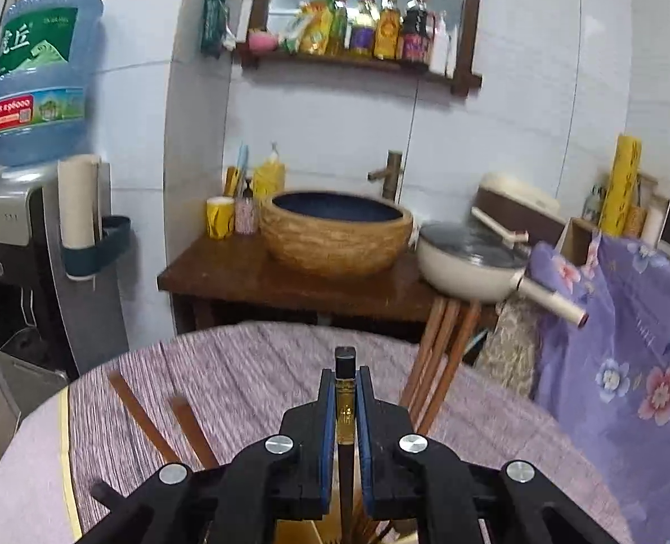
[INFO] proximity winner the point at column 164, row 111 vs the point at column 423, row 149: point at column 164, row 111
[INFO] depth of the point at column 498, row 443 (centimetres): 38.0
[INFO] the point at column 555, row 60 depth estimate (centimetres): 86.0
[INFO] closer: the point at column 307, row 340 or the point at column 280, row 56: point at column 307, row 340
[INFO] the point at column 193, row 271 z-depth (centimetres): 75.5
